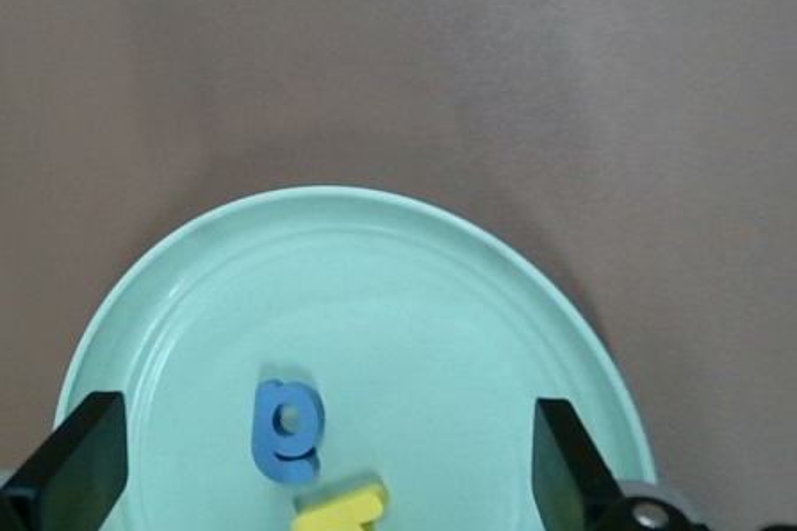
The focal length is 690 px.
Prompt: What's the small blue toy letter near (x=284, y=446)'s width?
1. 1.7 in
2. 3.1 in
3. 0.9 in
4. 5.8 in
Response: 3. 0.9 in

